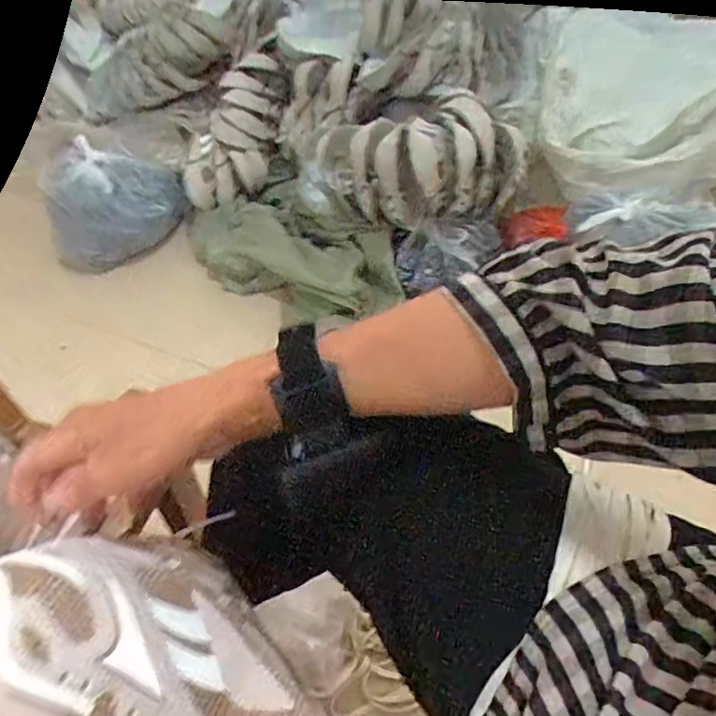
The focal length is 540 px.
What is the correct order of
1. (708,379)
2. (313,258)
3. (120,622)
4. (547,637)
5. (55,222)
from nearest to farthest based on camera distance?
(708,379) → (120,622) → (547,637) → (313,258) → (55,222)

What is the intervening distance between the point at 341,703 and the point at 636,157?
3.130 ft

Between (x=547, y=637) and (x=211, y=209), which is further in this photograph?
(x=211, y=209)

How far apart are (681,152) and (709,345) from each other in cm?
94.2

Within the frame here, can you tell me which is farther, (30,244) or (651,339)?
(30,244)

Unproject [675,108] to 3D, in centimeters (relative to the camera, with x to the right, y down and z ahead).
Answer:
(62.9, -49.4, 107.4)

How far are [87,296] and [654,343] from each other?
4.012 feet

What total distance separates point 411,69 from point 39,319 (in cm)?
96.3

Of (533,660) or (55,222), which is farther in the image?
(55,222)

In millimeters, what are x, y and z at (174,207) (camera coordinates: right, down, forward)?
(-411, -338, 1211)

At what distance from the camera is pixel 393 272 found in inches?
39.92

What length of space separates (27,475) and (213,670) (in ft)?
0.495

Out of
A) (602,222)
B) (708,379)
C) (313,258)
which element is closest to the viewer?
(708,379)

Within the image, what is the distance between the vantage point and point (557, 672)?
28.2 cm

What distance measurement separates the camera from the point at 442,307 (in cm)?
29.0

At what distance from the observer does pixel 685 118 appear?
982mm

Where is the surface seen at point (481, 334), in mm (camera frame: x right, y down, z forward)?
(64, -12, 280)

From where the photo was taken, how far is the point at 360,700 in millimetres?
642

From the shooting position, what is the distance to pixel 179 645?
0.274 m

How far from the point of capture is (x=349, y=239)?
1095 millimetres

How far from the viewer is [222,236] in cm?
119.8

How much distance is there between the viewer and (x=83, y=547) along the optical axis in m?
0.288

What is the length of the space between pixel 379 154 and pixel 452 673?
83.5 cm
